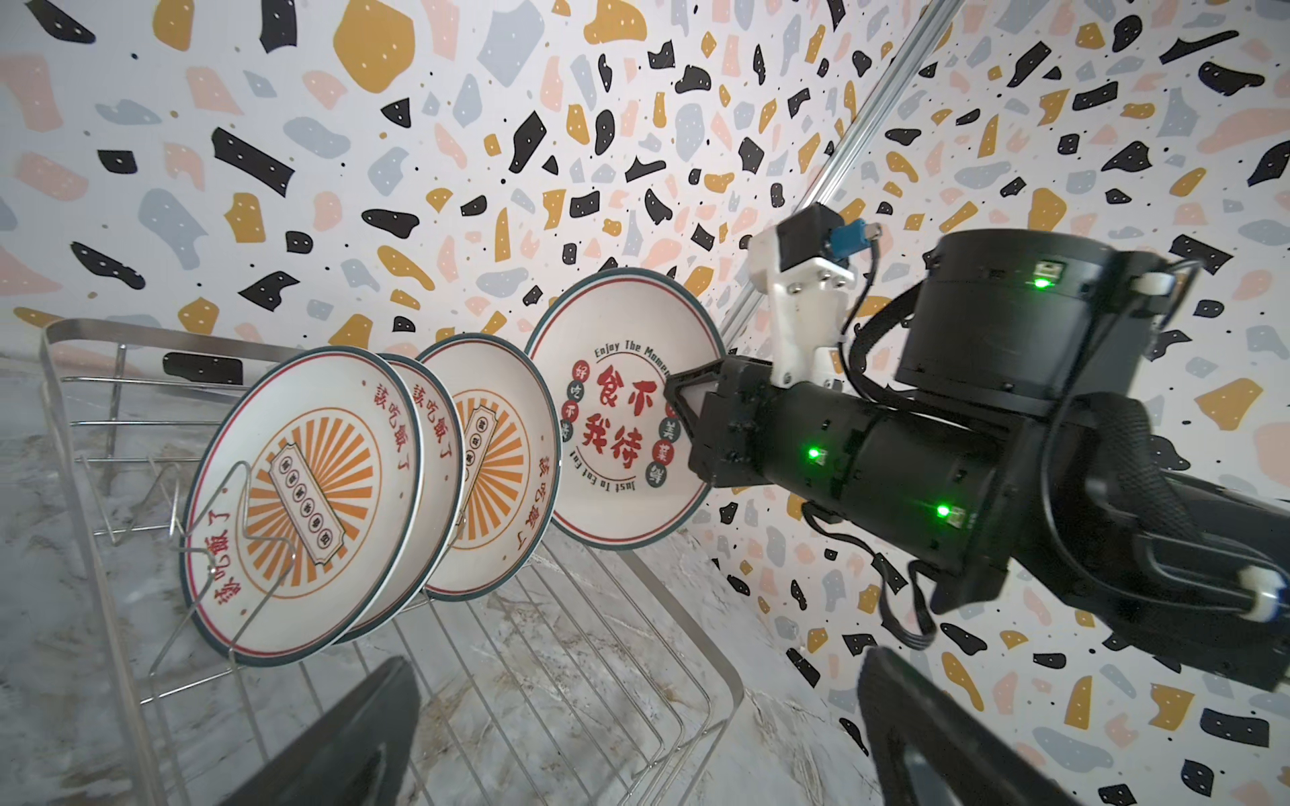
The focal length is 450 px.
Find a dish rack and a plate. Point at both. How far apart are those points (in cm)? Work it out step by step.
Dish rack: at (584, 692), depth ≈ 40.4 cm
Plate: at (625, 331), depth ≈ 35.6 cm
Difference in the image plane ≈ 29.4 cm
Depth difference = 40.4 - 35.6 = 4.8 cm
Straight-line distance = √(difference in the image plane² + depth difference²) = √(29.4² + 4.8²) = 29.8 cm
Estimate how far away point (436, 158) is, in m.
0.452
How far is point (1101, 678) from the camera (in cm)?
52.2
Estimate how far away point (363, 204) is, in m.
0.439
